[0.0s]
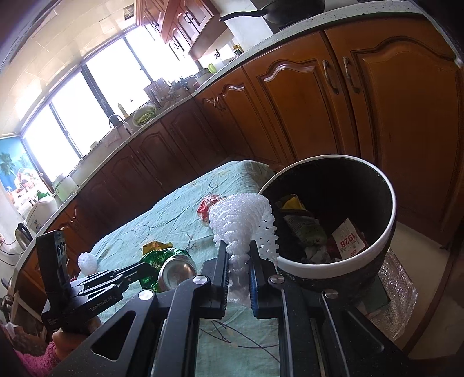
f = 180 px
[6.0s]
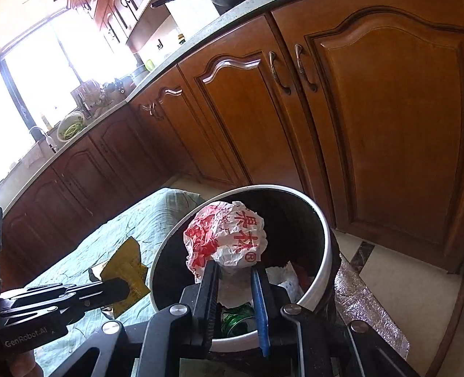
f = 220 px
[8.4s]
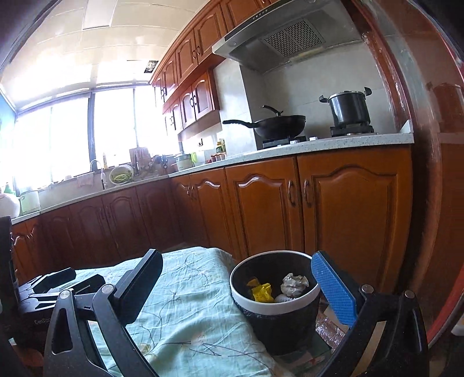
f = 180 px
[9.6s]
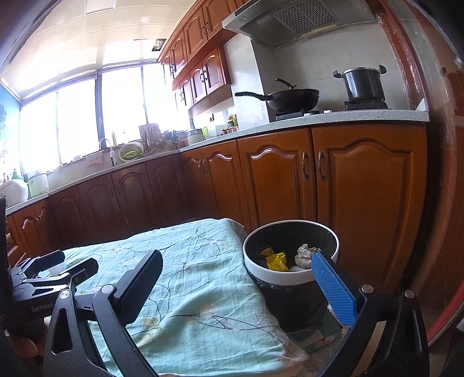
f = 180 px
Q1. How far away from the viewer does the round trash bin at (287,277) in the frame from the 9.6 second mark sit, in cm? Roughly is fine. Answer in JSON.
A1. {"result_cm": 26}

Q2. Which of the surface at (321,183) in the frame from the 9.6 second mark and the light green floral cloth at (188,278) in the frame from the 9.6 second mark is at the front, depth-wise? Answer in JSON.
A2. {"result": "light green floral cloth at (188,278) in the frame from the 9.6 second mark"}

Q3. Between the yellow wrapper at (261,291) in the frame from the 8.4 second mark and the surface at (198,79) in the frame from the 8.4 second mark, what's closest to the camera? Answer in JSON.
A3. {"result": "yellow wrapper at (261,291) in the frame from the 8.4 second mark"}

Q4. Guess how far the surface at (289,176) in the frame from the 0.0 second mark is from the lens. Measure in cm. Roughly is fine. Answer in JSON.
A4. {"result_cm": 29}

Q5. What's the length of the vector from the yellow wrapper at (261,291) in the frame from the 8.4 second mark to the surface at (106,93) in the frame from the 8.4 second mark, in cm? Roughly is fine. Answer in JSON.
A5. {"result_cm": 283}

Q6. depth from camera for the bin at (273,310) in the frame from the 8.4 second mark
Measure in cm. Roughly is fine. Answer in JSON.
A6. {"result_cm": 26}

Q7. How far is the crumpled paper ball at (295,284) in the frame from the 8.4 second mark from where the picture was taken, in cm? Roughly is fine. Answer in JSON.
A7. {"result_cm": 37}

